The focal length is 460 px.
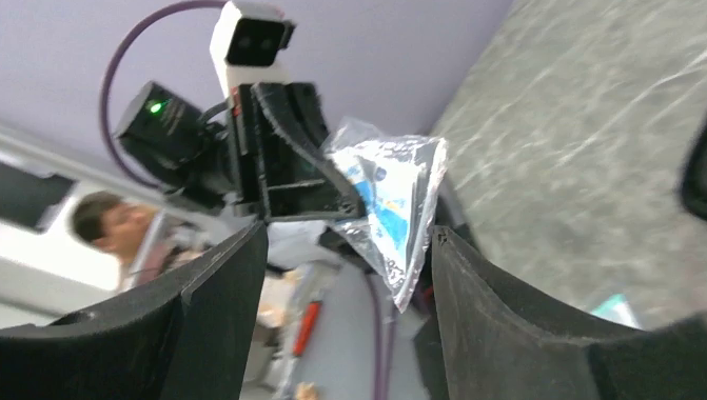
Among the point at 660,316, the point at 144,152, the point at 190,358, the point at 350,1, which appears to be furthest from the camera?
the point at 350,1

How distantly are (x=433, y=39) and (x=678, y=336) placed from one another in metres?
0.697

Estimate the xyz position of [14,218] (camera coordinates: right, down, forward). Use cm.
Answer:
(-63.6, 3.4, 86.7)

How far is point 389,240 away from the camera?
0.250 metres

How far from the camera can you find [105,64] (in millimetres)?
683

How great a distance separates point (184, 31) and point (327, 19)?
0.679 ft

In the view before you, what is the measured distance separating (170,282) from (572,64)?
0.458 m

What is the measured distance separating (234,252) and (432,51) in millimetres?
639

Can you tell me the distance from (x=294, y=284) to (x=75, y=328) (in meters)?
1.099

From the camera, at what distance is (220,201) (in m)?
0.450

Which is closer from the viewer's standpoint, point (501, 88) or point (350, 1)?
point (501, 88)

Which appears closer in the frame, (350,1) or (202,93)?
(350,1)

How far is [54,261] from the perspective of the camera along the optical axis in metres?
3.043

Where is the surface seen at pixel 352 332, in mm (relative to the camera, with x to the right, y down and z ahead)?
(-1, 199, 701)

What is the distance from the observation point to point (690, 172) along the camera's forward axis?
0.272 meters

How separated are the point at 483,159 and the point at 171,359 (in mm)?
499

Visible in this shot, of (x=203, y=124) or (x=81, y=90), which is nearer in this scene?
(x=203, y=124)

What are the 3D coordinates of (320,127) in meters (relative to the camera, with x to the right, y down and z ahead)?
(-0.024, -0.053, 0.331)

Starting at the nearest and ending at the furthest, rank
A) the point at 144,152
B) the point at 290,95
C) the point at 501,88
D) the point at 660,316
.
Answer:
the point at 660,316 < the point at 290,95 < the point at 144,152 < the point at 501,88

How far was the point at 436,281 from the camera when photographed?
0.137 meters

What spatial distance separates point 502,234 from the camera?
0.453 metres

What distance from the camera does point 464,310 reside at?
10.1cm

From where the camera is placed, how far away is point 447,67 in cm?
70.3
